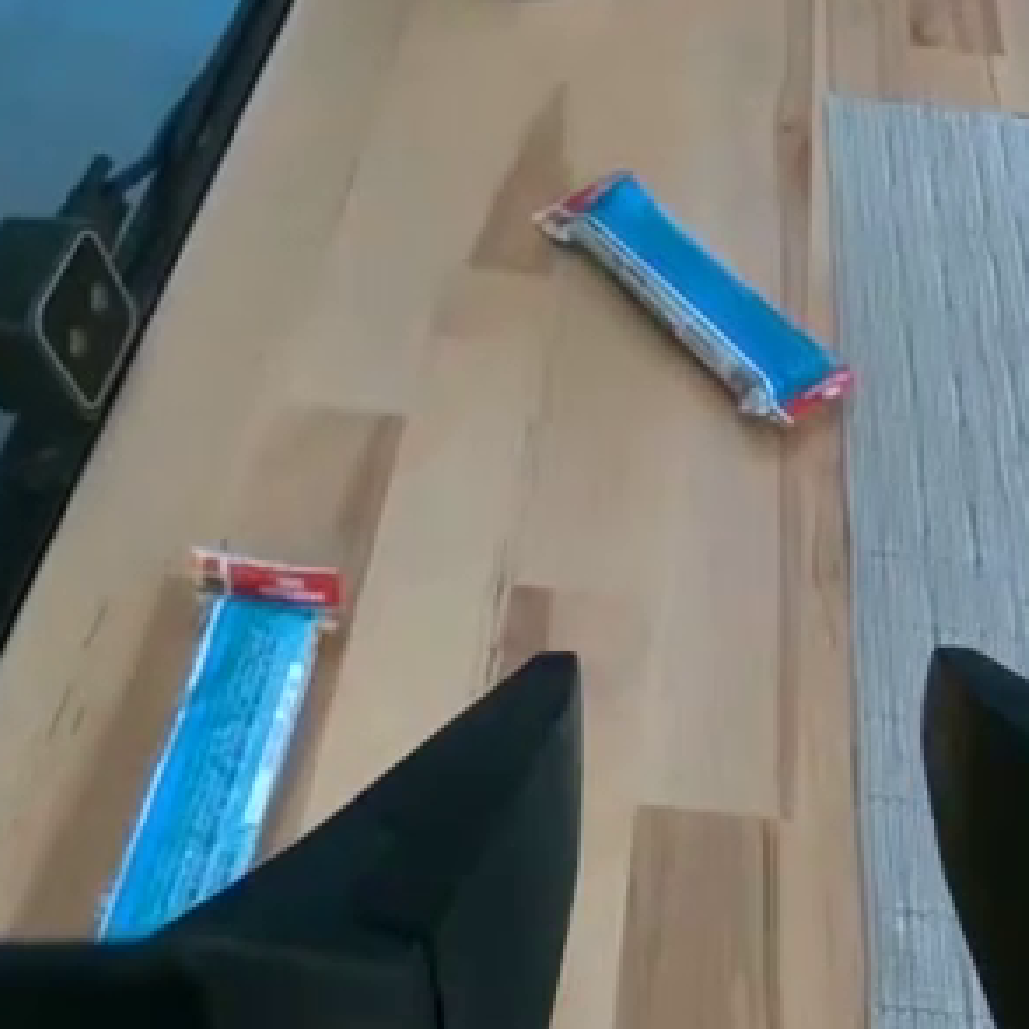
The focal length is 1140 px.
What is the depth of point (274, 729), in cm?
29.7
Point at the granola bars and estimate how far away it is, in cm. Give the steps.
Position in the image: (691, 295)
Opposite edges: (668, 331), (726, 267)
Apparent span = sqrt((726 - 668)**2 + (331 - 267)**2) = 86 px
Actual span ~ 3.1 cm
Distance = focal length * actual span / apparent span = 1140 * 3.1 / 86 = 41.1 cm
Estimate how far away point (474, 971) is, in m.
0.066
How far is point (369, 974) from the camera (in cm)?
5.0
